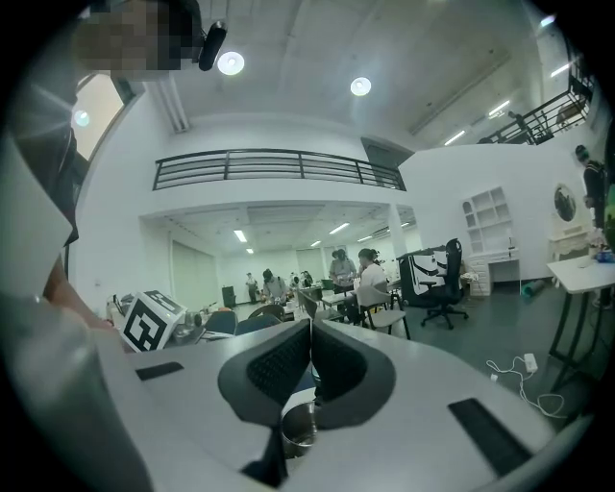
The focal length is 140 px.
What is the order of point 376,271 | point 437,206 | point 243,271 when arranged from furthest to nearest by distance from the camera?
point 243,271, point 437,206, point 376,271

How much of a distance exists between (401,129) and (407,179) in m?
3.357

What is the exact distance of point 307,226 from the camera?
5077mm

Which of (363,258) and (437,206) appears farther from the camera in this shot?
(437,206)

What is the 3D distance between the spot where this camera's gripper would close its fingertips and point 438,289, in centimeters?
253.1

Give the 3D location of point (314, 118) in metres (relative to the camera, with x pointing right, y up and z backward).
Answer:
(0.137, 3.716, -3.387)

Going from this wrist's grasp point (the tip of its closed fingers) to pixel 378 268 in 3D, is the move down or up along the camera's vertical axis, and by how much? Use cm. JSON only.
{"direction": "down", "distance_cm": 25.8}

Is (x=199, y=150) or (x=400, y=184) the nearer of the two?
(x=199, y=150)

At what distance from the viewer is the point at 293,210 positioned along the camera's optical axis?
3.805 metres

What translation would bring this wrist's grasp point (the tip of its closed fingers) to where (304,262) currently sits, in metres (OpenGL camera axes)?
(-0.285, -0.725, -7.147)

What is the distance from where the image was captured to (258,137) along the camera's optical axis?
9.908 feet

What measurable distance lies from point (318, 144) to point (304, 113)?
1132 mm

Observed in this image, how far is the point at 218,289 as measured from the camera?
591.5 cm

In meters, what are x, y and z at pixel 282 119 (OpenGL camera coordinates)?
(-0.782, 3.583, -3.265)

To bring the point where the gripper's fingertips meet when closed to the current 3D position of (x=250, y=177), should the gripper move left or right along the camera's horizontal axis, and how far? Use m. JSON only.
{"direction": "left", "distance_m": 1.218}

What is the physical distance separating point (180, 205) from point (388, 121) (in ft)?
24.465

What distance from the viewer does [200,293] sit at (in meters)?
4.172

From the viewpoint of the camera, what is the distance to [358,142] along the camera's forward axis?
159.09 inches

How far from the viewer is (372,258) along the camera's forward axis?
209.3 centimetres

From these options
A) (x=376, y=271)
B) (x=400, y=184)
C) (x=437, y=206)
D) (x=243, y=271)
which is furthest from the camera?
(x=243, y=271)

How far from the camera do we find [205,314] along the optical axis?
3.734 meters

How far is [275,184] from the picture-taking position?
2568 mm

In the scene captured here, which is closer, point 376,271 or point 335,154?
point 376,271

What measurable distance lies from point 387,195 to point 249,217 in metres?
3.731

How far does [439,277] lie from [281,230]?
15.249 ft

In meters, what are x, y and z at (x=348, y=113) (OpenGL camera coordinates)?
(1.284, 4.476, -3.771)

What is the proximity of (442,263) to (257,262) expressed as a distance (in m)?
6.813
